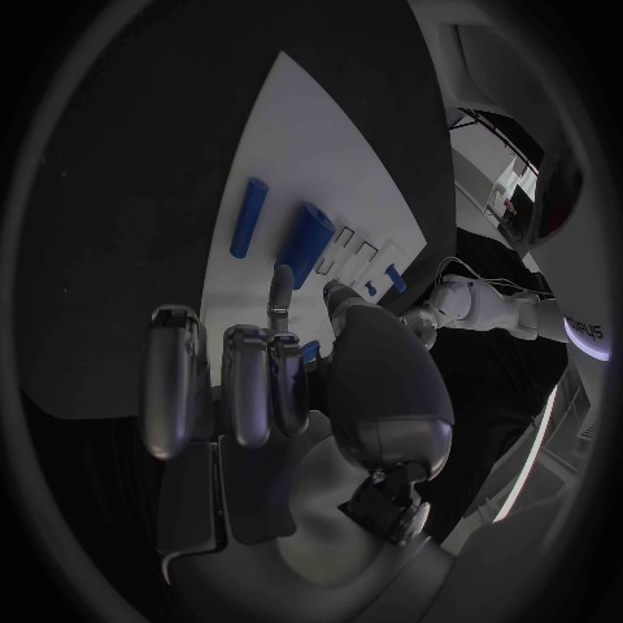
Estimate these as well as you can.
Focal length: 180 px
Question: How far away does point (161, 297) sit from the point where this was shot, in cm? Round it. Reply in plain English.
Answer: In camera coordinates, point (161, 297) has a depth of 12 cm.

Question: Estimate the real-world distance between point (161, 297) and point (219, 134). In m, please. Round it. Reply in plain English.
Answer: The distance separating point (161, 297) and point (219, 134) is roughly 0.12 m.

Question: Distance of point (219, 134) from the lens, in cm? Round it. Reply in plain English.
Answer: Point (219, 134) sits 7 cm from the camera.

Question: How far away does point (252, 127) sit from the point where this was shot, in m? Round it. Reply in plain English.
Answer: The distance from the camera to point (252, 127) is 0.07 m.

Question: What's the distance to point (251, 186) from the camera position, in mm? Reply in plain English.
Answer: Looking through the camera, point (251, 186) is about 95 mm away.

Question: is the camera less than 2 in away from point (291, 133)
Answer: no

